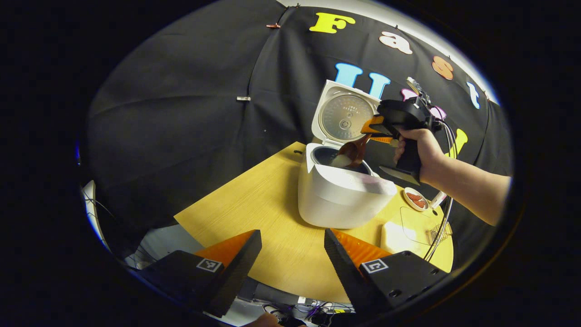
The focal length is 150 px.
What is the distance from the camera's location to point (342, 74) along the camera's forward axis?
652mm

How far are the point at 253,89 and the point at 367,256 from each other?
3.218ft

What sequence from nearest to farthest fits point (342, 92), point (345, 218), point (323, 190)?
point (323, 190) → point (345, 218) → point (342, 92)

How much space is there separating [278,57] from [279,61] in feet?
0.116

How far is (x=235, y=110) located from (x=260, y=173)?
1.754 feet

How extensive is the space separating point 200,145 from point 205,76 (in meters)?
0.422

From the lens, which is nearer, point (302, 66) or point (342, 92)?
point (342, 92)

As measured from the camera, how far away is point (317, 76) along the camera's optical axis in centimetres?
70.4

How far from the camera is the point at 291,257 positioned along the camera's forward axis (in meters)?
0.266

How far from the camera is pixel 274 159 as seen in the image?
627mm

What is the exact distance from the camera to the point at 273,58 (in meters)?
0.672

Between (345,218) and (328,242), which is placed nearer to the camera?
(328,242)

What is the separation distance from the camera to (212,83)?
0.540 m

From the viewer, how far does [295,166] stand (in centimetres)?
62.0

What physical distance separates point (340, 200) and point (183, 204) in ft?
2.868

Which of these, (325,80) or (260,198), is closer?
(260,198)

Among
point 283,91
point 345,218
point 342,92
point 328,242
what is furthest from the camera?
point 283,91

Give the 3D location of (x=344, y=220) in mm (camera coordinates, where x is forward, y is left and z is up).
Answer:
(325, -132, -152)

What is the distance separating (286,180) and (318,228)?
0.225 m

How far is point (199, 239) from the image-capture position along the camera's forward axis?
234mm

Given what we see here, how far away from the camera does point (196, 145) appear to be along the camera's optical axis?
64.1cm

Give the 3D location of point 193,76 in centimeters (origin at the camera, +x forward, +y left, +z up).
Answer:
(42.2, 45.8, 47.7)

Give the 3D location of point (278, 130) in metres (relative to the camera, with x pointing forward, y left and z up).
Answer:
(0.911, 0.084, 0.273)
